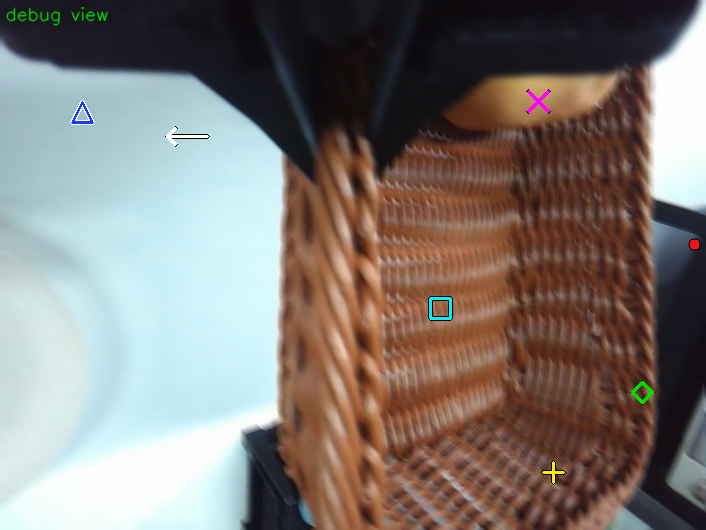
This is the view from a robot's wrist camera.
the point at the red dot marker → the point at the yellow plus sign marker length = 52.8 cm.
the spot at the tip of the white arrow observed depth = 30.2 cm.
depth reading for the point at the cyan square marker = 21.5 cm.
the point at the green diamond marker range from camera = 22.4 cm.
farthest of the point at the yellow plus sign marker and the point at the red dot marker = The point at the red dot marker.
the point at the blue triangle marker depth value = 27.3 cm.
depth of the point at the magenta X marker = 18.3 cm.
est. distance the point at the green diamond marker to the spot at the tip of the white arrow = 28.7 cm.
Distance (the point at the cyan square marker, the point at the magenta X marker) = 9.0 cm.
